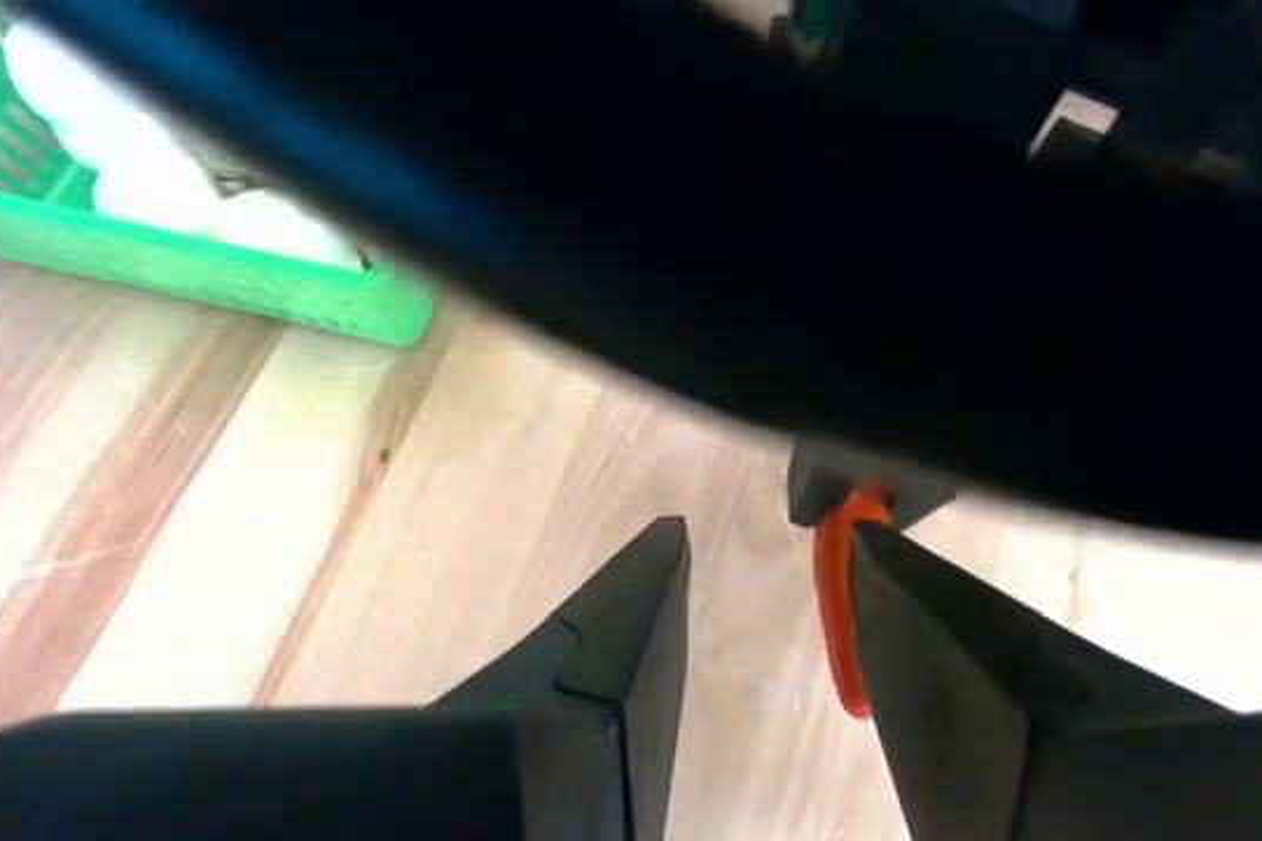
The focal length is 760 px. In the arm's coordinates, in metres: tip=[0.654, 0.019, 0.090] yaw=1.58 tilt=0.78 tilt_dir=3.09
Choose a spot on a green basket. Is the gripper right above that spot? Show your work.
Green basket: pixel (197, 269)
Going straight down, the gripper lands at: (724, 637)
Gap right in the image ≈ -0.126 m
Gap up in the image ≈ 0.077 m
Image right, in the arm's axes = (cos(yaw), sin(yaw)) = (cos(1.58), sin(1.58)) = (-0.009, 1.000)
Image up, in the arm's axes = (-sin(yaw), cos(yaw)) = (-1.000, -0.009)
Move = gap right × image right + gap up × image up = -0.126 × (-0.009, 1.000) + 0.077 × (-1.000, -0.009) = (-0.076, -0.127) m
Goal = tip + move = (0.654, 0.019) + (-0.076, -0.127) = (0.578, -0.108) m
Distance to move = √((-0.076)² + (-0.127)²) = 0.148 m
Lined up (within 0.02 m)? 0.148 ≥ 0.02, so no
